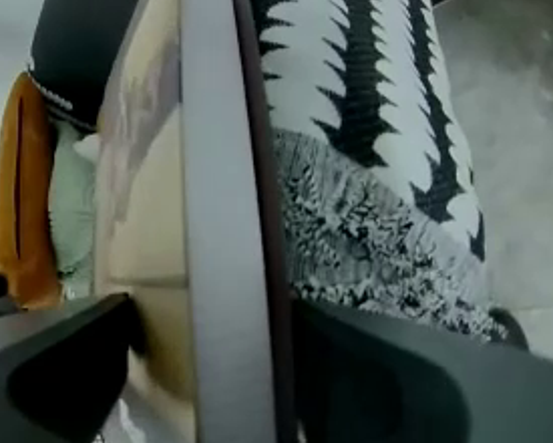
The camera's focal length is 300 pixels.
**camera to the book at (226,246) distance pls
[A] 16.1 cm
[B] 7.5 cm**
B

**What is the direct line distance between point (356,75) and point (354,158)?
[A] 4.5 cm
[B] 3.0 cm
[C] 2.0 cm**
A

**Let me know the depth of point (463,282).
[A] 17.9 cm
[B] 11.2 cm**
A

**Using depth, how far is point (463,282) from the book at (226,246)?
[A] 5.7 cm
[B] 16.6 cm
[C] 8.2 cm
[D] 11.6 cm**
B

**distance camera point (354,158)
[A] 6.4 cm
[B] 13.2 cm
[C] 9.2 cm**
B

